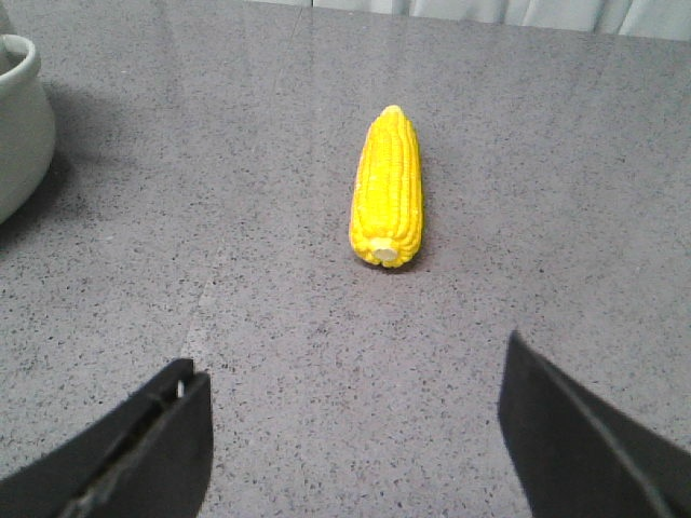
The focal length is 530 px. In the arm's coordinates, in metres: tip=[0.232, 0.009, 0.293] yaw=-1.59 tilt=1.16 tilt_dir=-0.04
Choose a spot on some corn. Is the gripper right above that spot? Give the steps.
Corn: pixel (387, 196)
Going straight down, the gripper lands: below the image
Error right in the image ≈ 0.031 m
Error up in the image ≈ 0.229 m
Image right, in the arm's axes = (cos(yaw), sin(yaw)) = (cos(-1.59), sin(-1.59)) = (-0.019, -1.000)
Image up, in the arm's axes = (-sin(yaw), cos(yaw)) = (1.000, -0.019)
Move = error right × image right + error up × image up = 0.031 × (-0.019, -1.000) + 0.229 × (1.000, -0.019) = (0.228, -0.035) m
New position = tip + move = (0.232, 0.009) + (0.228, -0.035) = (0.460, -0.026) m
Length of the move = √(0.228² + (-0.035)²) = 0.231 m
Lined up (within 0.02 m)? 0.231 ≥ 0.02, so no
